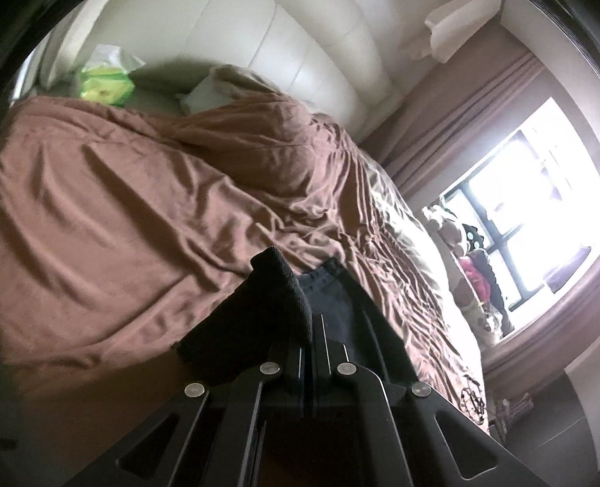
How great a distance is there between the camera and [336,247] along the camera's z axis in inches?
20.80

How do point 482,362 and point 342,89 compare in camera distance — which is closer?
point 342,89

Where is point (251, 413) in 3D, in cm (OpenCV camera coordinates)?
(-1.4, 4.8, 5.4)

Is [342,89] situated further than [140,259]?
Yes

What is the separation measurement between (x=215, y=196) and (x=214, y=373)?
299 millimetres

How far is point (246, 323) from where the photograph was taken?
0.418 ft

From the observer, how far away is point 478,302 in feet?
4.317

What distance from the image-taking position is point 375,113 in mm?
1351

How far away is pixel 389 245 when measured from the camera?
0.870 m

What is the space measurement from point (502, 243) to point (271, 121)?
2490mm

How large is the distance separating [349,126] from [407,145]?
412 mm

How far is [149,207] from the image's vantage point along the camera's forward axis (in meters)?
0.249

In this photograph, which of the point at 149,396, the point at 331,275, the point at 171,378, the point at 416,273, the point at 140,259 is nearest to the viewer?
the point at 149,396

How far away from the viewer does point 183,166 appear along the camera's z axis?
0.353 metres

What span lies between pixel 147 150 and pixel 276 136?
248 mm

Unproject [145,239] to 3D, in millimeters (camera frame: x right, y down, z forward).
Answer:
(-178, -6, 237)

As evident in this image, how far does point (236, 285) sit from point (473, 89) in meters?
1.768

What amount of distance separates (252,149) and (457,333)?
3.802 feet

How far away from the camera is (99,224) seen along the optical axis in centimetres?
19.5

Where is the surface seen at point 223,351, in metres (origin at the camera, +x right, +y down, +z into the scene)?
(-0.045, 0.063, 0.126)

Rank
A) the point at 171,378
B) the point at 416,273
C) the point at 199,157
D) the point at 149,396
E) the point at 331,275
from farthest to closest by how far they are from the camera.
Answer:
the point at 416,273
the point at 331,275
the point at 199,157
the point at 171,378
the point at 149,396

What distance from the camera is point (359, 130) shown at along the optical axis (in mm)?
1448

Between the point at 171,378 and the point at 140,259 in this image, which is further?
the point at 140,259
